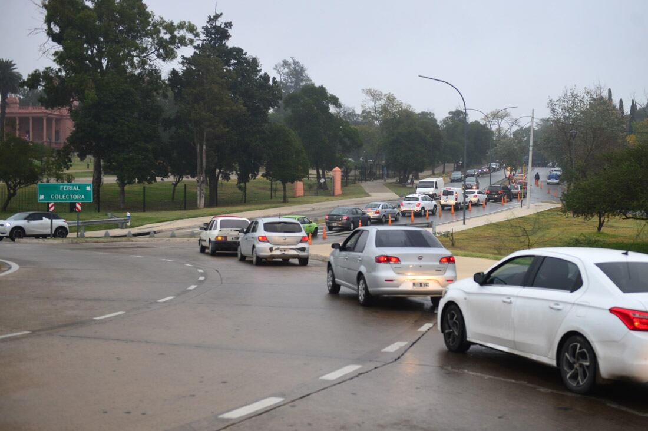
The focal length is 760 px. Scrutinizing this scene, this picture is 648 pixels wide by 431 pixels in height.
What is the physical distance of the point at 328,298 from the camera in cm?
1677

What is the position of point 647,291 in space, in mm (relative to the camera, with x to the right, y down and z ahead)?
(3343, 788, 7848)

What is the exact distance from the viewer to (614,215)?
36469 mm

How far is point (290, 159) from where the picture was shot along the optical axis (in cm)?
7456

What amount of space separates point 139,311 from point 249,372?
6027mm

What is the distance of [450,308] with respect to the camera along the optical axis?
10688 mm

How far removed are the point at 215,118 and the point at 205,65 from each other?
188 inches

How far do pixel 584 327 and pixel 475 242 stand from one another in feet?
104

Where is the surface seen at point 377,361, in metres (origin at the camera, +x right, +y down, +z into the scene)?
(0.68, 1.87, 9.73)

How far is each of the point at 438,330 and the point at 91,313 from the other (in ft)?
21.2

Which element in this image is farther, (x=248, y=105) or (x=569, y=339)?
(x=248, y=105)

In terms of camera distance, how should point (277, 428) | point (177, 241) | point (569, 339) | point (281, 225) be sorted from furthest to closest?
point (177, 241)
point (281, 225)
point (569, 339)
point (277, 428)

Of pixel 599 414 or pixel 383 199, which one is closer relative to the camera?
pixel 599 414

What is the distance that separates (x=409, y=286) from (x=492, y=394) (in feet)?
22.2

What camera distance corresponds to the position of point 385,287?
14.8 m

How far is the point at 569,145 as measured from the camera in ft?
217

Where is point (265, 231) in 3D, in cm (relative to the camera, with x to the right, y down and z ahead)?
(-195, 52, 2528)

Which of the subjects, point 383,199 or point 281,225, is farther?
point 383,199

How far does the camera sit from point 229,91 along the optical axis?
7181 centimetres

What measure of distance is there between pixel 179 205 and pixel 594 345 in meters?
67.3

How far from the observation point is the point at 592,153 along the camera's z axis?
69.4 metres

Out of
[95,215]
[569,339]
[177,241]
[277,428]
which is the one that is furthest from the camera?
[95,215]

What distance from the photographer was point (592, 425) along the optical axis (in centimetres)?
680
